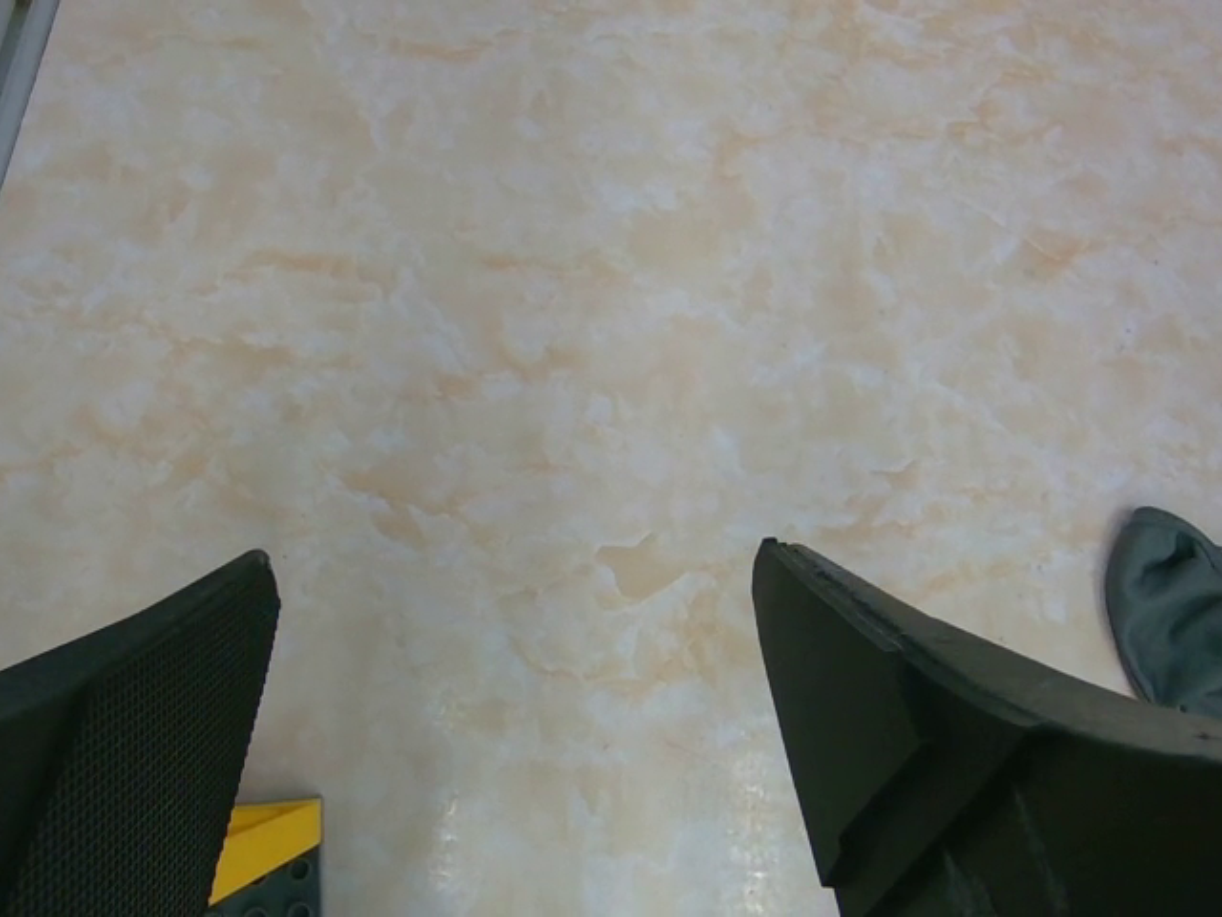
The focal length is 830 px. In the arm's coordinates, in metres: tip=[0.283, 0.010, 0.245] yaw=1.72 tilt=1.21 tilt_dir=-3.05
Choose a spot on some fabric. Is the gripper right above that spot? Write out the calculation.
Fabric: at (1211, 610)
Spot straight below the gripper: (454, 672)
Error right in the picture: about 0.374 m
Error up in the picture: about 0.032 m
Picture right, in the arm's axes = (cos(yaw), sin(yaw)) = (cos(1.72), sin(1.72)) = (-0.149, 0.989)
Picture up, in the arm's axes = (-sin(yaw), cos(yaw)) = (-0.989, -0.149)
Move = error right * picture right + error up * picture up = 0.374 * (-0.149, 0.989) + 0.032 * (-0.989, -0.149) = (-0.087, 0.365) m
New position = tip + move = (0.283, 0.010) + (-0.087, 0.365) = (0.196, 0.375) m
Length of the move = sqrt((-0.087)^2 + 0.365^2) = 0.375 m
Lined up (within 0.02 m)? 0.375 >= 0.02, so no
